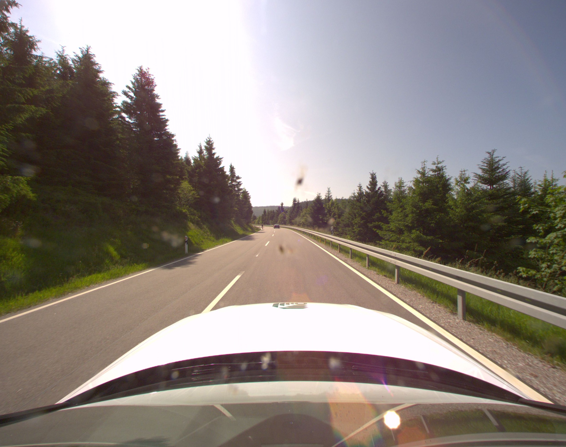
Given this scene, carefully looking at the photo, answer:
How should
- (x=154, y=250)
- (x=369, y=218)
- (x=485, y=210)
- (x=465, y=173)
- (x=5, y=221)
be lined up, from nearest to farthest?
(x=5, y=221) → (x=154, y=250) → (x=485, y=210) → (x=465, y=173) → (x=369, y=218)

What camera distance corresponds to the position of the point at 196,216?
23.7 m

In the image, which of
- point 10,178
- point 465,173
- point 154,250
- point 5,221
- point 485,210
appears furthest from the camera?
point 465,173

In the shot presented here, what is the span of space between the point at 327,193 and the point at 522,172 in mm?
35929

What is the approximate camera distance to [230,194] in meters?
34.1

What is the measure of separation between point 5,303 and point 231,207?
30.8 m

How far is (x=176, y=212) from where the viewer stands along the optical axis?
777 inches

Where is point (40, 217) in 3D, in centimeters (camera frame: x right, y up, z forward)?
(-975, 18, 837)

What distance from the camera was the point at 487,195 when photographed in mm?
13861

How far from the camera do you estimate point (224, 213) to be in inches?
1252

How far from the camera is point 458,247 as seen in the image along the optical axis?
14.4 metres

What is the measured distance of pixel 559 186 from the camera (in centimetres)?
711

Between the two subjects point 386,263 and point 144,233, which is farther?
point 144,233

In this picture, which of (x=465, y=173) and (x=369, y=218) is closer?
(x=465, y=173)

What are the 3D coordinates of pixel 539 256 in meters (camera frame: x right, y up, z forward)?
(8.64, -1.15, 7.24)

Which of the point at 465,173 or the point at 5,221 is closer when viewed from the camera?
the point at 5,221

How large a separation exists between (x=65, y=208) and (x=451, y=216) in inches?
865

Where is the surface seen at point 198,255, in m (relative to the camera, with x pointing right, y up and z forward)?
(-4.70, -1.77, 11.26)

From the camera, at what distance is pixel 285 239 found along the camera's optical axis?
20.9 meters

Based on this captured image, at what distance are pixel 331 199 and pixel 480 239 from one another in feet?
119

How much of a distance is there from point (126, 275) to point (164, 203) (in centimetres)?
1581

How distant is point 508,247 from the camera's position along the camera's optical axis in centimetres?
1332

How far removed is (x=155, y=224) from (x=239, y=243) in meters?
6.29
